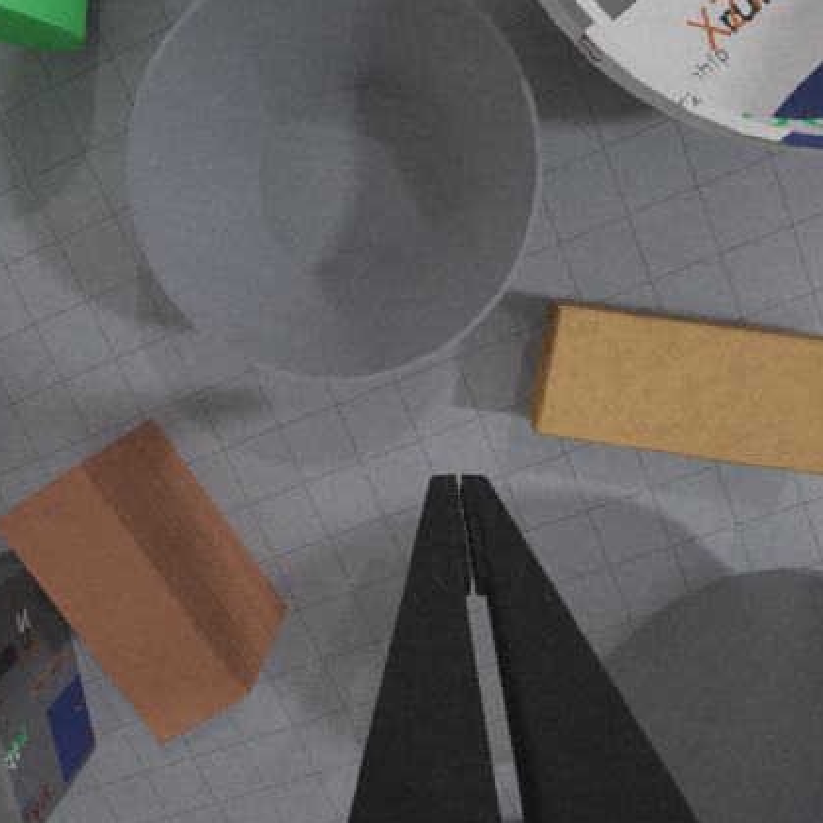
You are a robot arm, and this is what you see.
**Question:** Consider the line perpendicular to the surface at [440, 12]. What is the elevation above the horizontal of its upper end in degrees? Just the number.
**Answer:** 30

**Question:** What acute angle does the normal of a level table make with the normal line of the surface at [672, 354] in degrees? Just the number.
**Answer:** 0

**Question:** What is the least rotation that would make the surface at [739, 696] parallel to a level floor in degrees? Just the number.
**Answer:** 90

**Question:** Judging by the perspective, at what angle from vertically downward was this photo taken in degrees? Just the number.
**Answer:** 14

